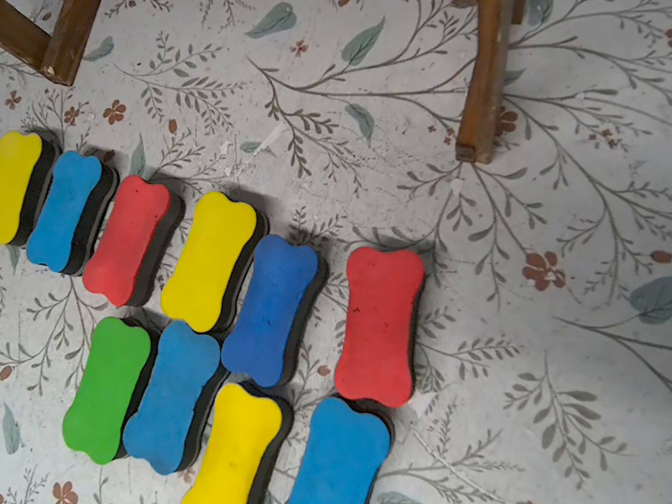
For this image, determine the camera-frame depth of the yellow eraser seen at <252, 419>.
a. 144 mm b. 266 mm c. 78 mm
b
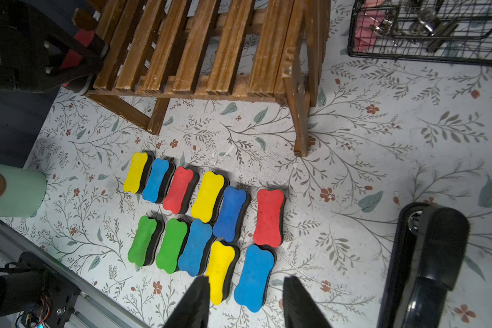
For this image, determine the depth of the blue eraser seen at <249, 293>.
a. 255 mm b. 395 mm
a
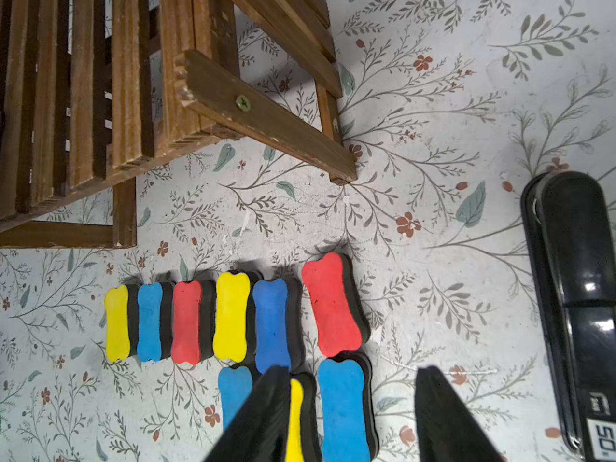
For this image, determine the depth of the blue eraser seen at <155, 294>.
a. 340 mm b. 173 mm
a
